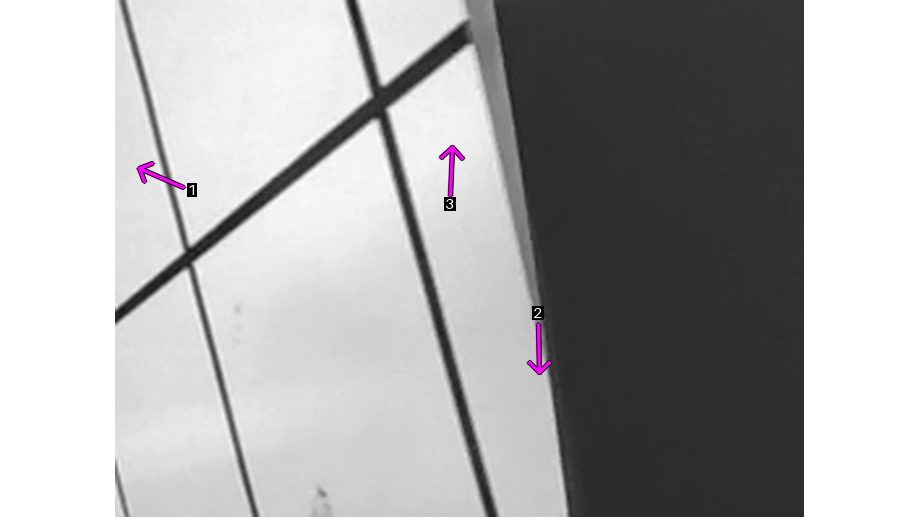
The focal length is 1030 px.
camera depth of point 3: 17.5 cm
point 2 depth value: 16.4 cm
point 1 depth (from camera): 28.9 cm
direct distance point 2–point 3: 4.0 cm
